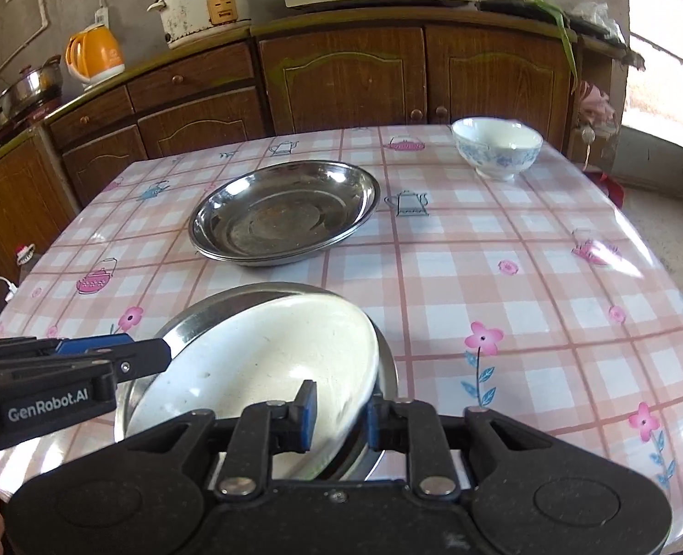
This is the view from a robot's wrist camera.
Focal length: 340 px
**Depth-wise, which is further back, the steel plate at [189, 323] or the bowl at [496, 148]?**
the bowl

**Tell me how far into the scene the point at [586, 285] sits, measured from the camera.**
26.2 cm

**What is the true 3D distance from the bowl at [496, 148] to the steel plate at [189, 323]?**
37.7 cm

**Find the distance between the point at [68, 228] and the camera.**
48.2 cm

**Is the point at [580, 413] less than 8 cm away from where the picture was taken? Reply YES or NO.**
NO

